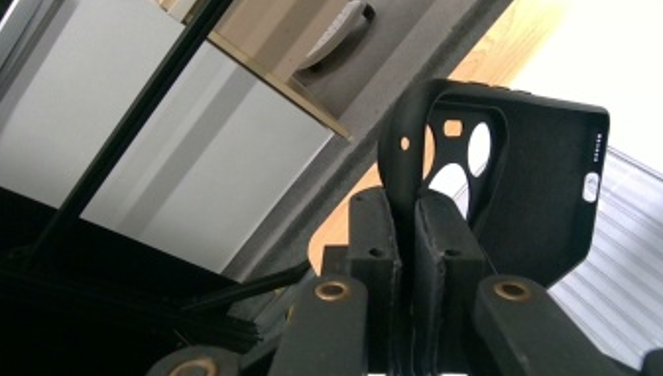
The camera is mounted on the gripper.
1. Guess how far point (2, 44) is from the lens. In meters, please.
Close to 1.052 meters.
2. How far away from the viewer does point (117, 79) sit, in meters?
Close to 1.182 meters.
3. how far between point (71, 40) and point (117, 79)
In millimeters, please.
The distance is about 132 millimeters.
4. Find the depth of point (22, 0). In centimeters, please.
102.2 centimeters.
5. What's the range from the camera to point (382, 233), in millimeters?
That's 88 millimeters.
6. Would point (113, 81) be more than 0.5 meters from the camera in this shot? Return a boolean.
True
